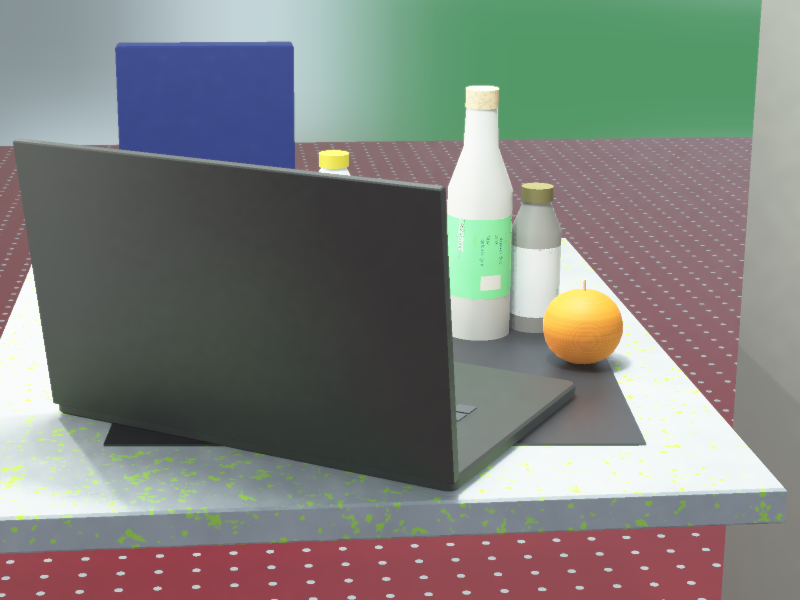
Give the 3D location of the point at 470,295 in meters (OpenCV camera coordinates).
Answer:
(0.065, -0.004, 1.498)

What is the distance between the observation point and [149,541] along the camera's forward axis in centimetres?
113.2

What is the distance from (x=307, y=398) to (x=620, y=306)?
535 mm

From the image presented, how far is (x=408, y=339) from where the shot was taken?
1.124 m

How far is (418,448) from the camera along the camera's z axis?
1156 mm

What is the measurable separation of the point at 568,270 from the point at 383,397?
65.0 cm

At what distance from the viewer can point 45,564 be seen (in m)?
2.528

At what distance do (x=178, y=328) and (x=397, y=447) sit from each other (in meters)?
0.193

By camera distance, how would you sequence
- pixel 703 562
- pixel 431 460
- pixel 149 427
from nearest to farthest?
pixel 431 460 → pixel 149 427 → pixel 703 562

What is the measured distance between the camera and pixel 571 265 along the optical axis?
178.5 cm

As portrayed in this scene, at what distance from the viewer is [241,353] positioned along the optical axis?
119.8 cm

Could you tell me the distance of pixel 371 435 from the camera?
1.171 m

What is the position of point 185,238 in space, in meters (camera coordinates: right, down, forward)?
(-0.156, -0.045, 1.182)

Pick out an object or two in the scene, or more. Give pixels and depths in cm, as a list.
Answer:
- bottle (534, 258): 151.4 cm

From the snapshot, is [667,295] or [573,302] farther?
[667,295]

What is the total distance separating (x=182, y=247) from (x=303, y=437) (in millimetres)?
166

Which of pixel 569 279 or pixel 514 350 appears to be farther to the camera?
pixel 569 279

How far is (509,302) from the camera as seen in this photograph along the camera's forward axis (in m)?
1.525
